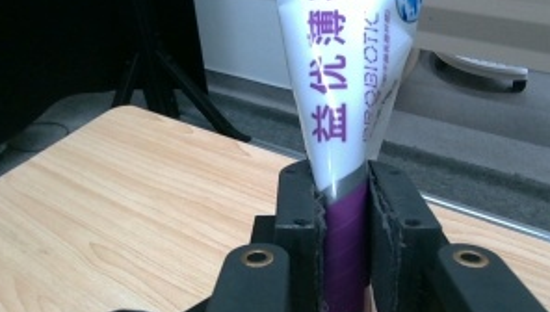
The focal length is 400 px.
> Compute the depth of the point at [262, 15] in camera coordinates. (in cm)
It's roughly 149cm from the lens.
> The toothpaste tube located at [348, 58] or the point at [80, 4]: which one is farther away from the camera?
I'd go with the point at [80, 4].
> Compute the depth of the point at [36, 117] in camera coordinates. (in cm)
147cm, roughly.
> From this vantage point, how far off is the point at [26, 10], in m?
It's roughly 1.32m from the lens.
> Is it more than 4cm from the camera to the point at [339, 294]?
Yes
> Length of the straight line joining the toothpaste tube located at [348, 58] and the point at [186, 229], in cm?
Best guess: 30cm.
